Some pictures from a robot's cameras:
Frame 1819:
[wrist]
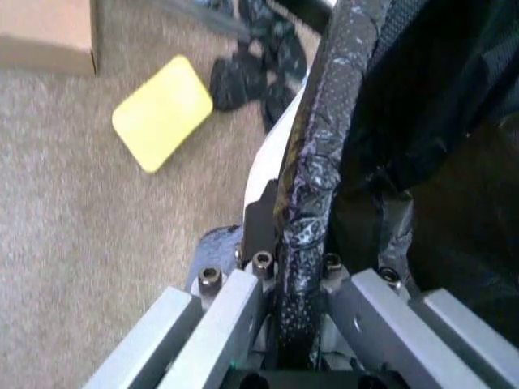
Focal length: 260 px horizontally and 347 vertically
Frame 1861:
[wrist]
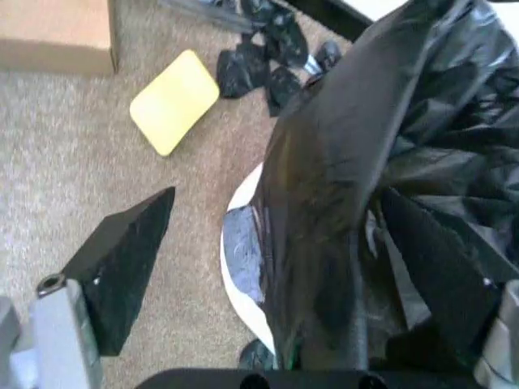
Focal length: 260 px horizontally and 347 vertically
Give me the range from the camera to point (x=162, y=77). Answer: Maybe 35.4 centimetres.
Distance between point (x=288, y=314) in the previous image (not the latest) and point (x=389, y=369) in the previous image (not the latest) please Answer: Around 2.9 centimetres.
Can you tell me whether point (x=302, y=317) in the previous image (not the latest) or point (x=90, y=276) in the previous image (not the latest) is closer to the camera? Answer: Should be point (x=302, y=317) in the previous image (not the latest).
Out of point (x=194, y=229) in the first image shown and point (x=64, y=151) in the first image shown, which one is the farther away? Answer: Point (x=194, y=229) in the first image shown.
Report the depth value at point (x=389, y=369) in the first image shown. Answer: 6.8 centimetres.
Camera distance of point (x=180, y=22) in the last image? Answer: 39.4 centimetres from the camera.
